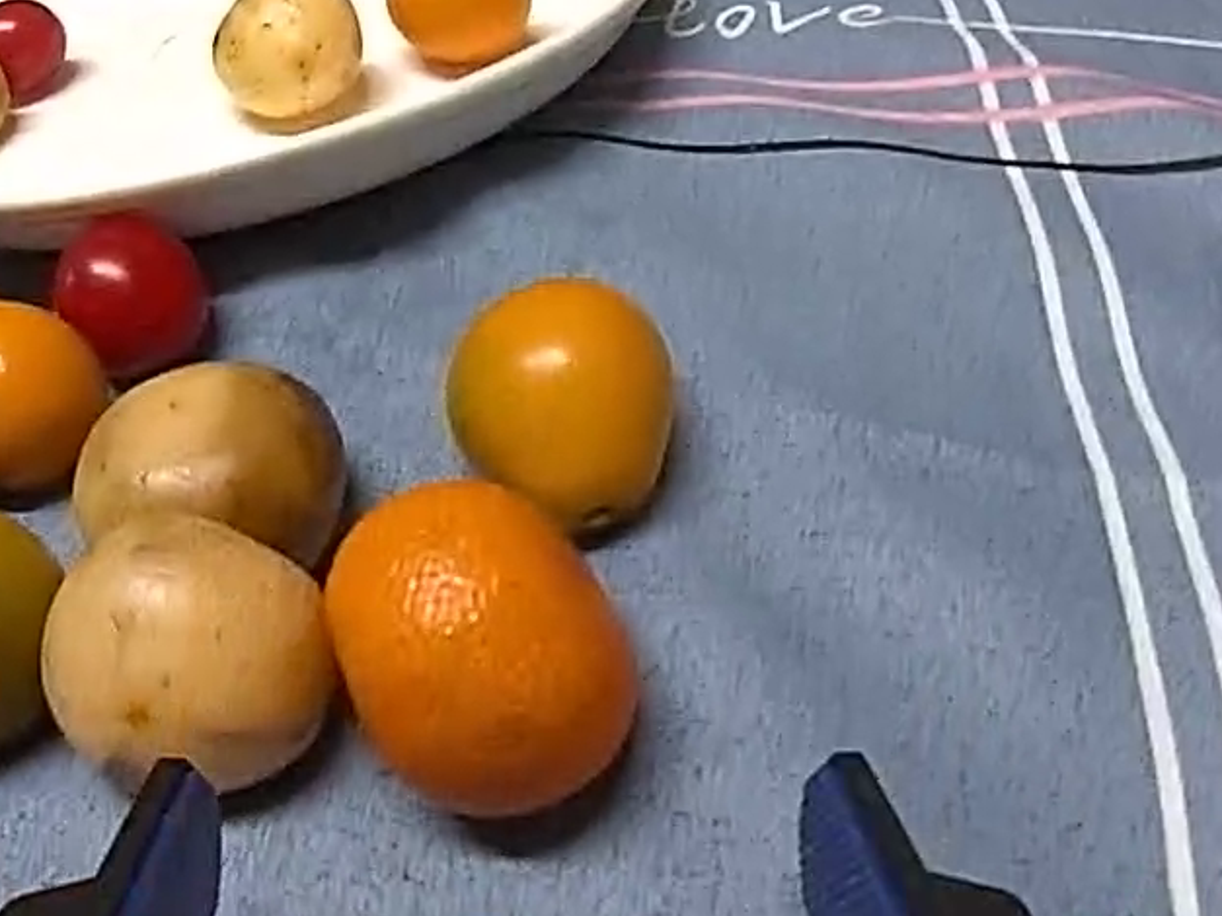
Q: To grab the tan fruit at (184, 649) from the side while staying clear of the big orange at (486, 649), approach from its left or right side, camera's view?
A: Left
Q: To push the big orange at (486, 649) away from the tan fruit at (184, 649), which side of the big orange at (486, 649) does my hand go on, right or left, from the camera's view?
A: Left
